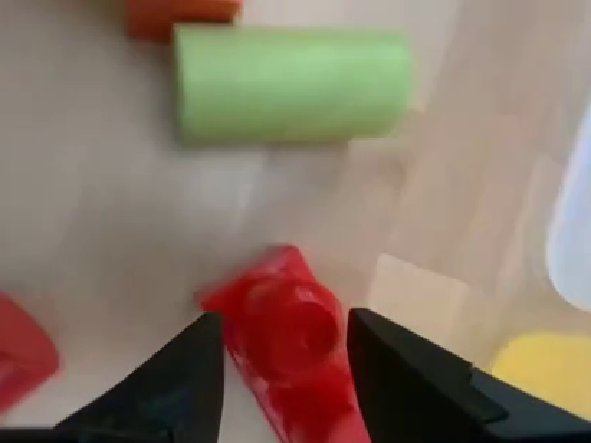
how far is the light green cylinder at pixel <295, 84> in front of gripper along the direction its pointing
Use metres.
Approximately 0.029 m
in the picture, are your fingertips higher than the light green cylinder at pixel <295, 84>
No
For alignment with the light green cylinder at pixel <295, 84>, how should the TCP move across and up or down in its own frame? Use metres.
Right: 0.004 m, up: 0.055 m
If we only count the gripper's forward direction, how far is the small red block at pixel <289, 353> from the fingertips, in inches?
Approximately 0.3 in
